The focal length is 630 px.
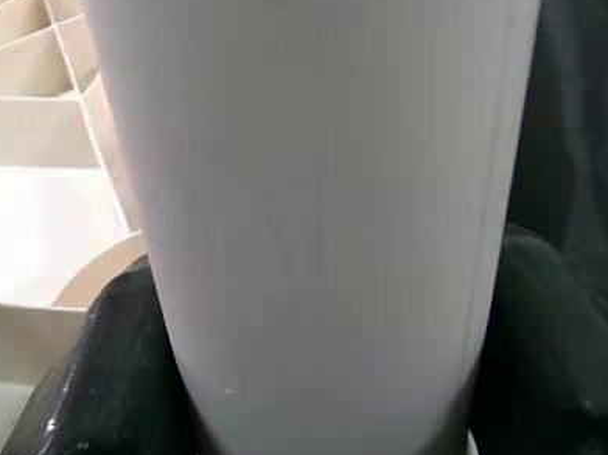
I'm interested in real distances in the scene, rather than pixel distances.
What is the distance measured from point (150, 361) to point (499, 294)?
0.038m

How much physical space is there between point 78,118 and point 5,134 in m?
0.031

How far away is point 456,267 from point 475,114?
14mm

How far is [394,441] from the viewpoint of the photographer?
6.4 cm

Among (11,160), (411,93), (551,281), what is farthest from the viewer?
(11,160)

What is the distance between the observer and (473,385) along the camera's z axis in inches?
2.73

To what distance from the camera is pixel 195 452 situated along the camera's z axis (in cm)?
7.1

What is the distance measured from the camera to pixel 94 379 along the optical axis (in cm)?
6.1

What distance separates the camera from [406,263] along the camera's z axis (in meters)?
0.054

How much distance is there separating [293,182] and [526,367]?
3.2 cm

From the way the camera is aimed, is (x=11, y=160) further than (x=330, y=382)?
Yes

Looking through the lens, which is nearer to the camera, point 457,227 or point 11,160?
point 457,227

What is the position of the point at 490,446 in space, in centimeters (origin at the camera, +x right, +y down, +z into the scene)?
(2.1, 2.4, 7.3)

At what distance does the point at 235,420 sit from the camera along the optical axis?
0.062m

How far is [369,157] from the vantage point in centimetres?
4.9

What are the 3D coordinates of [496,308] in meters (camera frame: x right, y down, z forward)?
(0.021, 0.009, 0.069)

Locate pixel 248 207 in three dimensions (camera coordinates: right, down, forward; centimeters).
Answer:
(-0.5, -0.2, 5.1)

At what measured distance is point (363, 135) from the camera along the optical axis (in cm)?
4.8

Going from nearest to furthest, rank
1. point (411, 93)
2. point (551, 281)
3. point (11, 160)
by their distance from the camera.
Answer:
point (411, 93)
point (551, 281)
point (11, 160)

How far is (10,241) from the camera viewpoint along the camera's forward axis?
216 millimetres

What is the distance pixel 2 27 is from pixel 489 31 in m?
0.360

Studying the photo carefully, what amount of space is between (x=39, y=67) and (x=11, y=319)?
0.631ft
